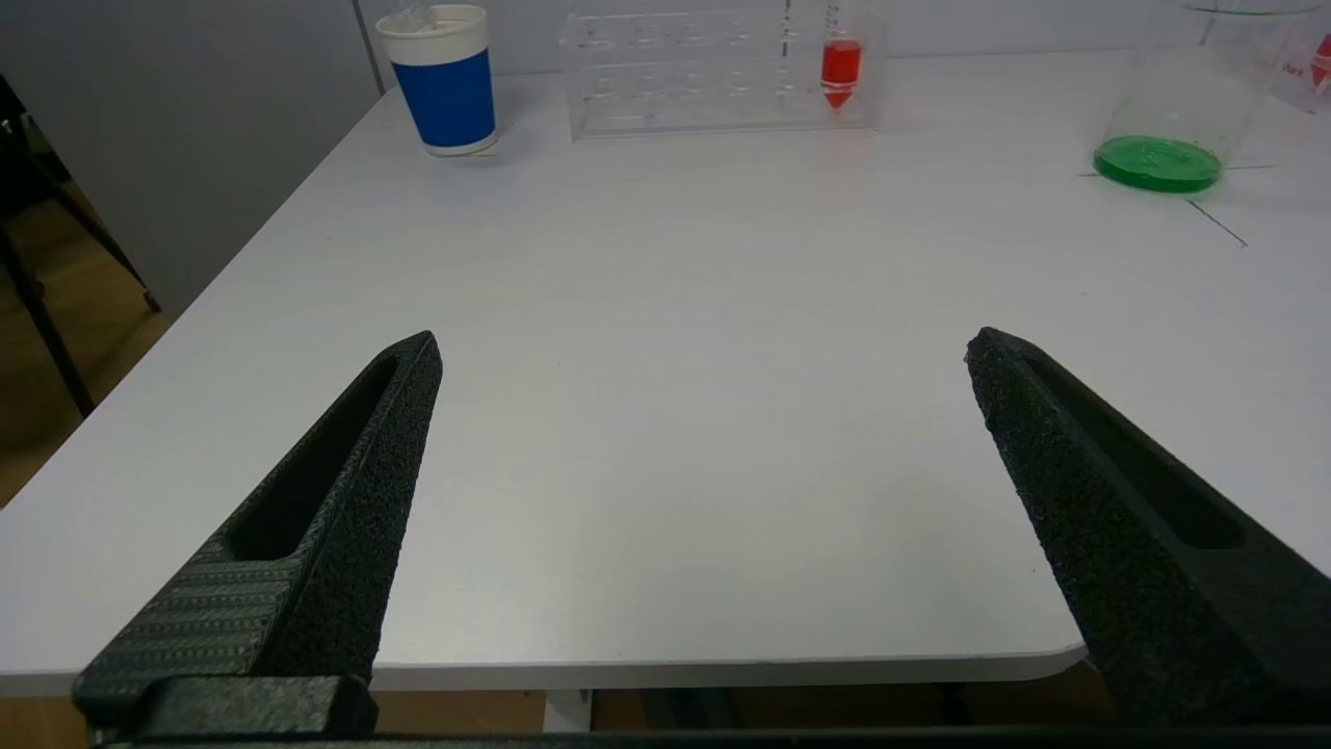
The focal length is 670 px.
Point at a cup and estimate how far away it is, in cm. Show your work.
Pixel: (437, 37)
Endpoints: (401, 86), (489, 75)
Size in the image = sqrt((489 - 401)**2 + (86 - 75)**2) = 89 px
Physical size ~ 6.5 cm
Distance from the camera = focal length * physical size / size in the image = 670 * 6.5 / 89 = 48.9 cm
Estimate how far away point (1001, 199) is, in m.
0.428
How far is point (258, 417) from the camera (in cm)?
30.8
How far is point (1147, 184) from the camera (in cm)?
42.4
